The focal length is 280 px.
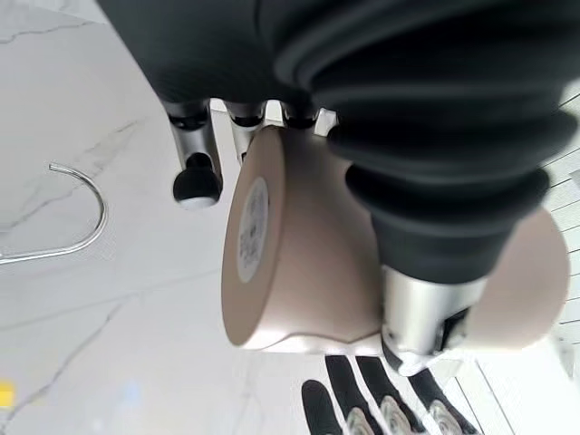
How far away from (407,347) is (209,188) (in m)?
0.103

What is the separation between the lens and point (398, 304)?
9.0 centimetres

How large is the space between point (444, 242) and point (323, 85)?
4.5 cm

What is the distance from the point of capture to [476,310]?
11.5 cm

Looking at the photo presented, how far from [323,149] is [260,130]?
0.035 metres

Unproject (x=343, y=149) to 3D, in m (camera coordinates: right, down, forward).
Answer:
(0.012, -0.020, 0.068)

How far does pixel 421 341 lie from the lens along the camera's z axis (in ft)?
0.303

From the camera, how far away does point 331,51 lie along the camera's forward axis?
5.9 cm

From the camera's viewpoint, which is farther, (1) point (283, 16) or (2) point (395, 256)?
(2) point (395, 256)

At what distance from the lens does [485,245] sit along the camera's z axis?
2.55 inches

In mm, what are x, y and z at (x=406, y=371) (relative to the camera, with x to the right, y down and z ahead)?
(40, 50, 102)

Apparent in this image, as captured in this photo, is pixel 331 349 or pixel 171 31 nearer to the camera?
pixel 171 31

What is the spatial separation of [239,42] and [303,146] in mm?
44

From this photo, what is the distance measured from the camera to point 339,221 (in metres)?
0.099

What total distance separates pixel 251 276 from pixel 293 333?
0.027 meters

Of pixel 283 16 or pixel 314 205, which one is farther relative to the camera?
pixel 314 205

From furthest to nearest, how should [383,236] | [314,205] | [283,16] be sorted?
[314,205], [383,236], [283,16]

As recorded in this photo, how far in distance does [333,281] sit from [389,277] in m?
0.020

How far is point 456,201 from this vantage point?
0.182ft

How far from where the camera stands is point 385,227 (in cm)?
7.1

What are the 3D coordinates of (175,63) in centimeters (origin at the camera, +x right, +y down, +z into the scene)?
(-3.2, -4.5, 7.6)

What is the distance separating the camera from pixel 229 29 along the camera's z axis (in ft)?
0.204

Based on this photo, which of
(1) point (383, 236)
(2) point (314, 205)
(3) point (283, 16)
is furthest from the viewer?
(2) point (314, 205)
